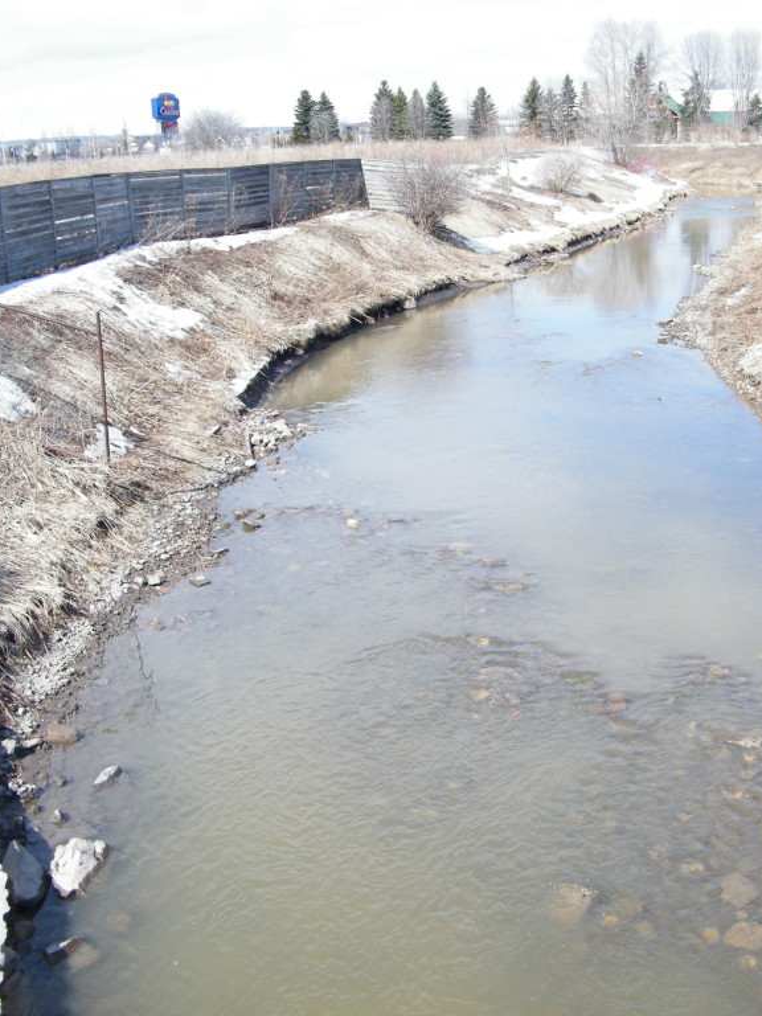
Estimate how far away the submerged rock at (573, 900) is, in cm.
536.3
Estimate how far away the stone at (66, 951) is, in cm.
510.5
